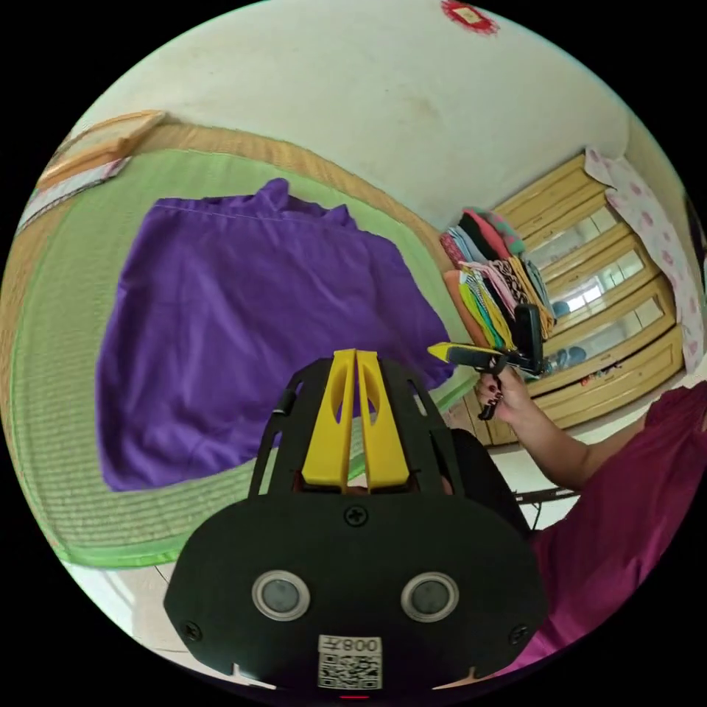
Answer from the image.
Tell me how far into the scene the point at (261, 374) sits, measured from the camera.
0.268 m
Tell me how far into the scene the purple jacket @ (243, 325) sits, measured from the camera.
0.278 m
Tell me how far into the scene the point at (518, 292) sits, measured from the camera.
0.816 m
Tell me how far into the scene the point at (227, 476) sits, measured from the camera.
0.209 m
